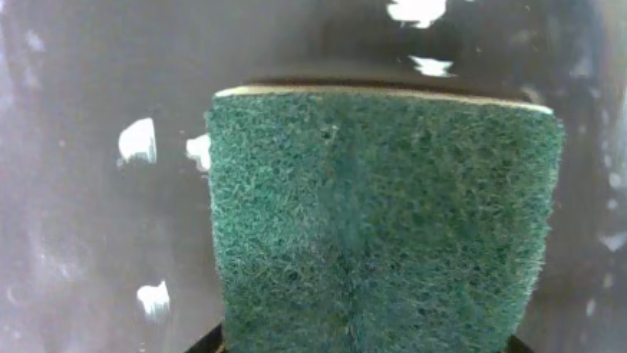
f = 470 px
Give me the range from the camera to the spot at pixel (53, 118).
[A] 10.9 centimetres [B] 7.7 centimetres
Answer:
[A] 10.9 centimetres
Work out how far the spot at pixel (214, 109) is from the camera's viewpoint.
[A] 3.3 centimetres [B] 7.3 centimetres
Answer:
[B] 7.3 centimetres
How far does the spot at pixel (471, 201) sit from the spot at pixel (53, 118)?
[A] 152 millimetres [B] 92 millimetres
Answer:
[B] 92 millimetres
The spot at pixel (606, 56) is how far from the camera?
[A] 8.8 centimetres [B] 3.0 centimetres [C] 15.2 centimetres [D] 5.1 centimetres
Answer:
[A] 8.8 centimetres
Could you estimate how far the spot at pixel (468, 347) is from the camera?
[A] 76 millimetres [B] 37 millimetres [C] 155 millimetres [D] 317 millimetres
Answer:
[A] 76 millimetres
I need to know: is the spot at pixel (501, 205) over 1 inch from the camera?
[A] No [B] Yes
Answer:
[B] Yes
